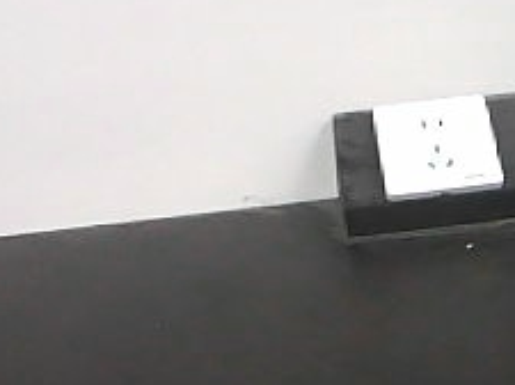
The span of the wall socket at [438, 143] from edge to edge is 8.6 centimeters.
